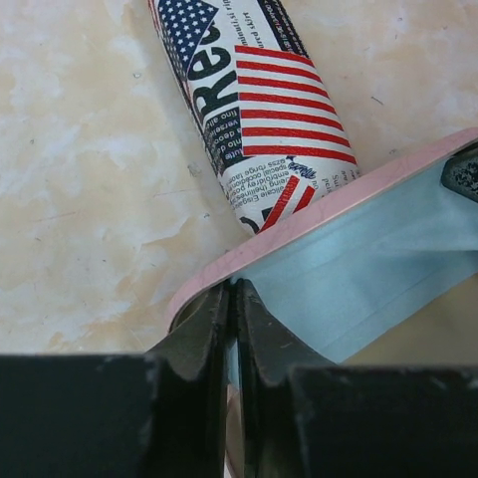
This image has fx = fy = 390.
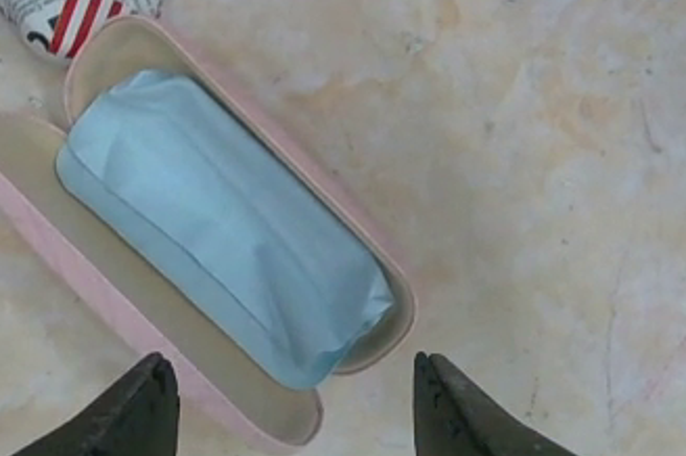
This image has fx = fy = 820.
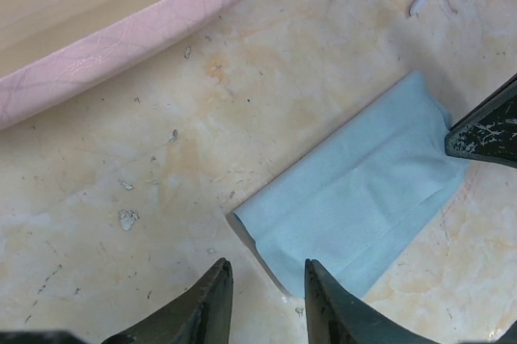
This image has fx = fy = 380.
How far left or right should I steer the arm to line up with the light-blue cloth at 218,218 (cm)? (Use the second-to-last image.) left by 3 cm
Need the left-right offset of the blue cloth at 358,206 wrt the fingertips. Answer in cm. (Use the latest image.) right by 5 cm
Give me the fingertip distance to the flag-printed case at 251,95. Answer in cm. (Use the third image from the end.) 8 cm
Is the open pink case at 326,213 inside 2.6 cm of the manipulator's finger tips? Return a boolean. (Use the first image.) false
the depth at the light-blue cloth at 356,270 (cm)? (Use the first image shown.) 17 cm
